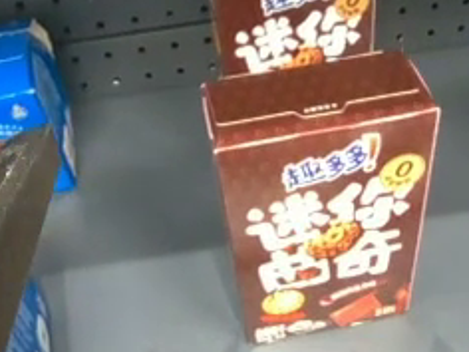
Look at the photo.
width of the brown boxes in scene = 96 mm
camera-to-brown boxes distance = 295 mm
